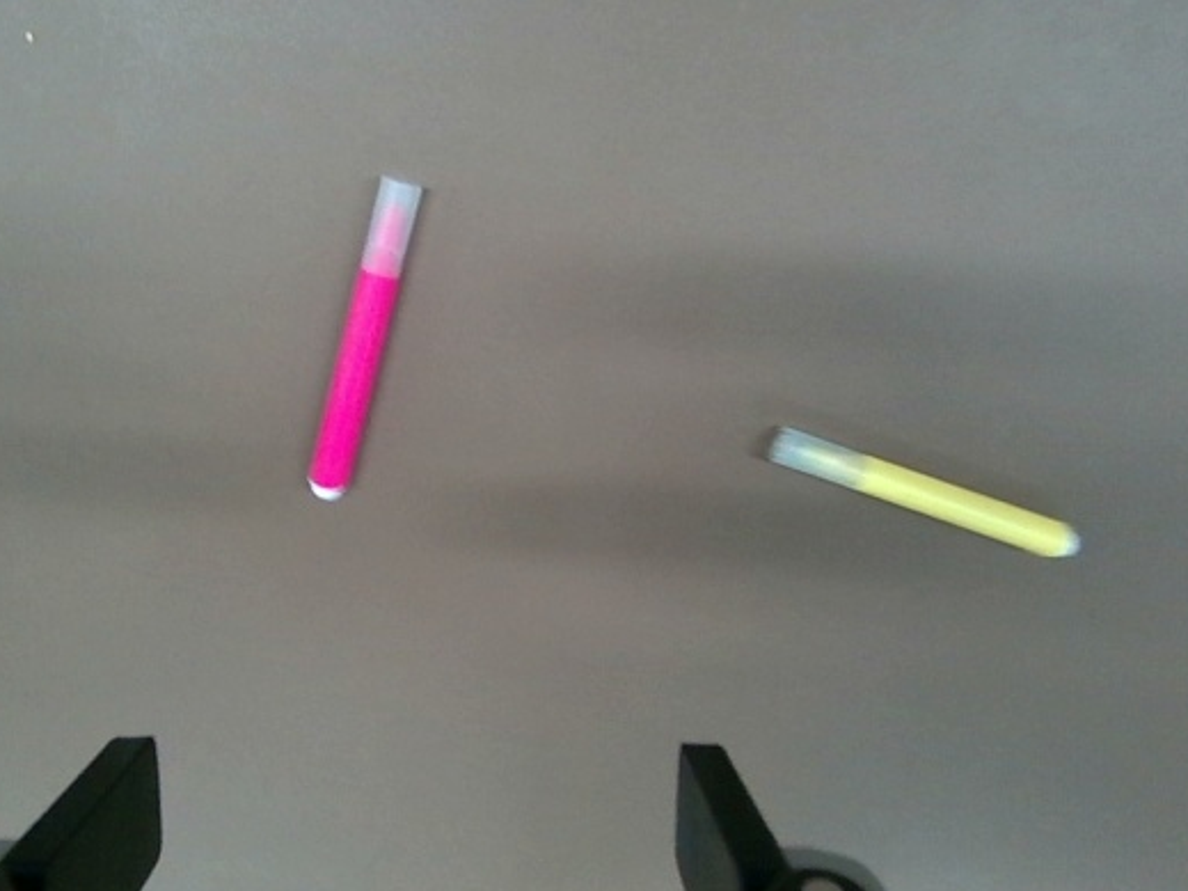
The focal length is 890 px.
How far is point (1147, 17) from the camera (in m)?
0.309
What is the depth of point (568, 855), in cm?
44.4
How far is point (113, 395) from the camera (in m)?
0.370
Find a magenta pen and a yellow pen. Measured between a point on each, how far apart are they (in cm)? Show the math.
Magenta pen: at (365, 347), depth ≈ 34.9 cm
Yellow pen: at (925, 498), depth ≈ 36.3 cm
Gap in the image plane ≈ 23.6 cm
Depth gap = 36.3 - 34.9 = 1.4 cm
Distance = sqrt(gap in the image plane^2 + depth gap^2) = sqrt(23.6^2 + 1.4^2) = 23.6 cm
